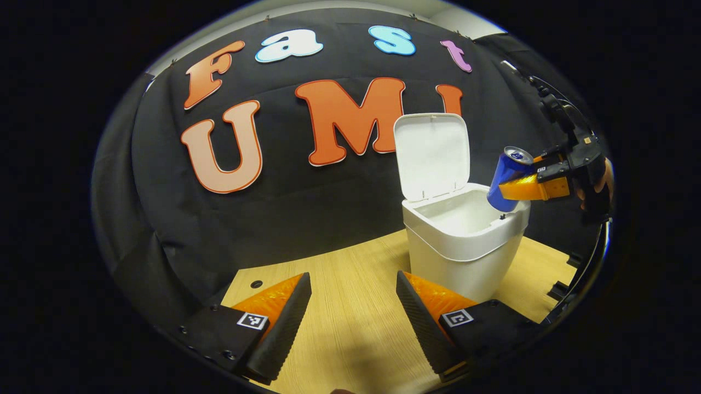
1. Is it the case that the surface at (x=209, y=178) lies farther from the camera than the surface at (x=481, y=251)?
yes
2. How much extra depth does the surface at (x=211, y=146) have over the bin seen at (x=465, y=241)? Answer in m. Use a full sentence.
The camera's distance to the surface at (x=211, y=146) is greater than its distance to the bin seen at (x=465, y=241) by 0.199 m.
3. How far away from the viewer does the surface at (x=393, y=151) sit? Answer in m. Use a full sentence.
The camera's distance to the surface at (x=393, y=151) comes out to 0.566 m.
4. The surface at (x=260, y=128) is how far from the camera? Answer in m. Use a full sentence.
The z-distance from the camera to the surface at (x=260, y=128) is 0.424 m.
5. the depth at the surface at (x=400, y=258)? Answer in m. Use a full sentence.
The distance between the lens and the surface at (x=400, y=258) is 0.554 m.
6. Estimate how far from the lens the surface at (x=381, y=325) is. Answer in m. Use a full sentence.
In camera coordinates, the surface at (x=381, y=325) has a depth of 0.302 m.
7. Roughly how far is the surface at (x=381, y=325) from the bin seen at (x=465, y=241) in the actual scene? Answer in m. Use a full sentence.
The vector from the surface at (x=381, y=325) to the bin seen at (x=465, y=241) has a length of 0.298 m.
